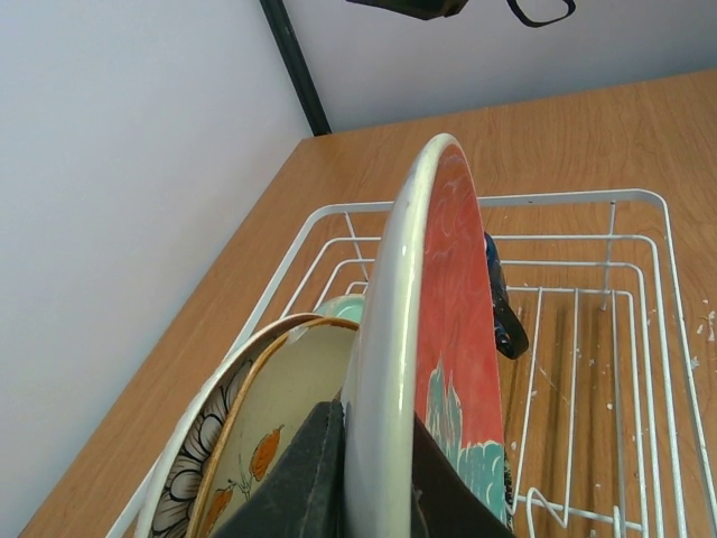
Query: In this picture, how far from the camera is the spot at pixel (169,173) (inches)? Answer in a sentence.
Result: Measured from the camera, the spot at pixel (169,173) is 23.8 inches away.
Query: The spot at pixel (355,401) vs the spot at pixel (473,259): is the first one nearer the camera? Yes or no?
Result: yes
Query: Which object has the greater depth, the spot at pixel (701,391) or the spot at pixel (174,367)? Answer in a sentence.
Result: Comparing how far the spot at pixel (701,391) and the spot at pixel (174,367) are from the camera, the farther is the spot at pixel (174,367).
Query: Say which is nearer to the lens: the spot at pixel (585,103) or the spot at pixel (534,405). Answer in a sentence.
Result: For the spot at pixel (585,103) versus the spot at pixel (534,405), closer to the camera is the spot at pixel (534,405).
